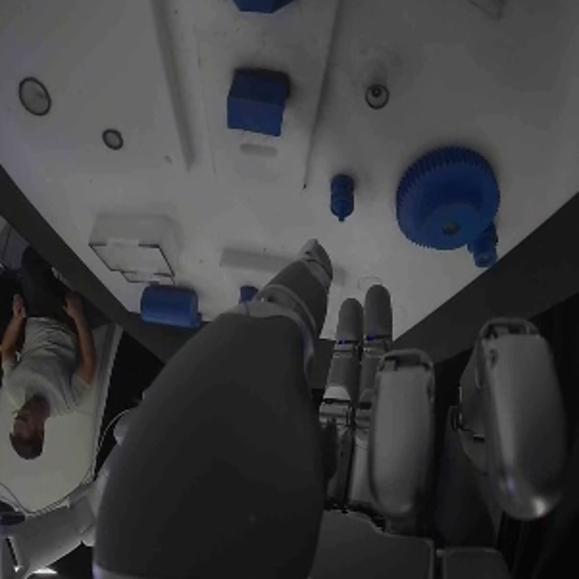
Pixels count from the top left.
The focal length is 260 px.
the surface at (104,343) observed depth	136.1 cm
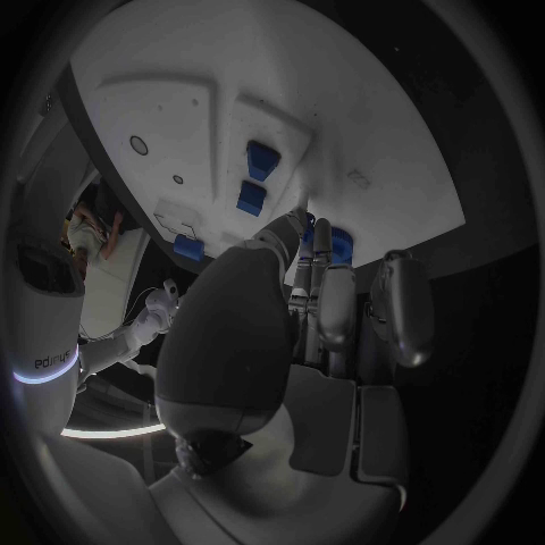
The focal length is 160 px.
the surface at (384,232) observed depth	13.6 cm
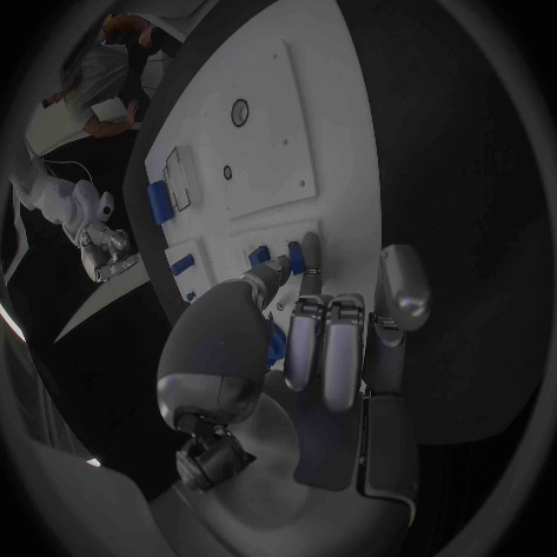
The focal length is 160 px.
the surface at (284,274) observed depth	12.2 cm
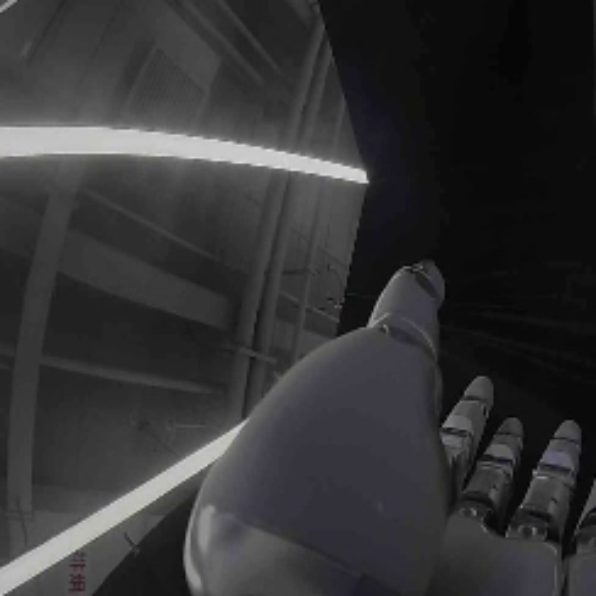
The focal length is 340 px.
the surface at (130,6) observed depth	199.8 cm
